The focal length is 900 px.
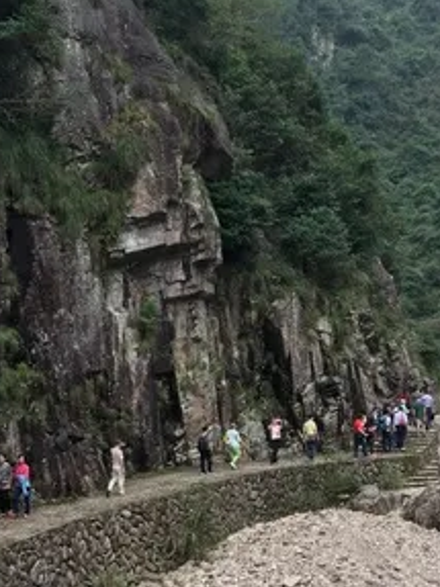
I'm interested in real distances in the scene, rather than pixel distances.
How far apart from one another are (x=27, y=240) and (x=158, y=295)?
18.7ft

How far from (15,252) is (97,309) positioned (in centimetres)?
285

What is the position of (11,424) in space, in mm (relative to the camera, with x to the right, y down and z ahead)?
(-4806, 3017, 20592)

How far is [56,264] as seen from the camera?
2283 cm

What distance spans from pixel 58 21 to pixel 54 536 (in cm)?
1586

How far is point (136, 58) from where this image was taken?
1188 inches

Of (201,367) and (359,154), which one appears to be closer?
(201,367)

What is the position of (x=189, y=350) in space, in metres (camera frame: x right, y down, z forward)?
(-0.97, 1.82, 28.42)

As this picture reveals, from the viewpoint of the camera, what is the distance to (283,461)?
29651 mm

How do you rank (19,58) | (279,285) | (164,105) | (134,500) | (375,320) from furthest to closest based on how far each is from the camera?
1. (375,320)
2. (279,285)
3. (164,105)
4. (19,58)
5. (134,500)

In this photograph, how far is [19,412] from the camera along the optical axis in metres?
20.8

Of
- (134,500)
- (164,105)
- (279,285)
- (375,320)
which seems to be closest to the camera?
(134,500)

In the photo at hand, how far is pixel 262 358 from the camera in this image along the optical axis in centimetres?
3337

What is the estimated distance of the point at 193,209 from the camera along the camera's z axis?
2925cm

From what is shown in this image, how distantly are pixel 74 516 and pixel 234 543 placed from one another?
5522 millimetres

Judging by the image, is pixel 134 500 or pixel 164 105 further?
pixel 164 105

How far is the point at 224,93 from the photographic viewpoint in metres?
37.6

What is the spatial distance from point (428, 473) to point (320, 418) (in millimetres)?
4588

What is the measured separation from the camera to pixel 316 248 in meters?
37.7

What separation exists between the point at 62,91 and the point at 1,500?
39.3 feet

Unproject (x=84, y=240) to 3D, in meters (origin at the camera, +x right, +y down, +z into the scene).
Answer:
(-3.56, -1.38, 24.08)

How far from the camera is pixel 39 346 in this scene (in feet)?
72.5

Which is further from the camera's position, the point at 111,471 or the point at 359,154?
the point at 359,154
